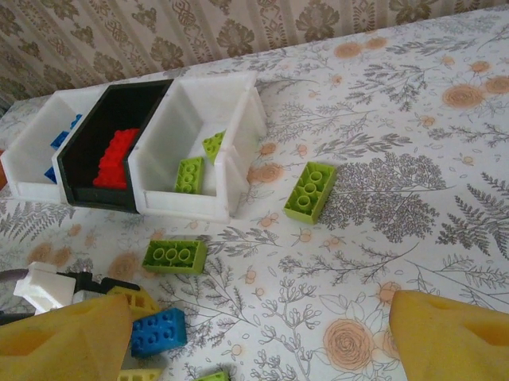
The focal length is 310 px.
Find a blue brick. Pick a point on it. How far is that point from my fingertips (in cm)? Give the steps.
Where the fingertips would meet: at (260, 308), depth ~ 9.3 cm
Blue brick: at (160, 332), depth ~ 28.7 cm
Forward = object depth - fingertip depth = 28.7 - 9.3 = 19.4 cm
Right of the fingertips ~ -9.1 cm
Down from the fingertips ~ 9.7 cm
Straight-line distance = sqrt(forward**2 + right**2 + down**2) = sqrt(19.4**2 + (-9.1)**2 + 9.7**2) = 23.5 cm
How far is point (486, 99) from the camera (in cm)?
34.5
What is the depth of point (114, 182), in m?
0.416
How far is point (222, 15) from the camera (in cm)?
50.7
